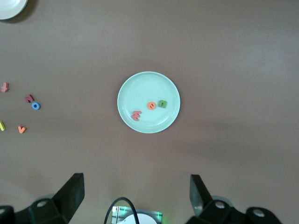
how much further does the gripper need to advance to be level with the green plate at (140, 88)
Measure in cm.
42.9 centimeters

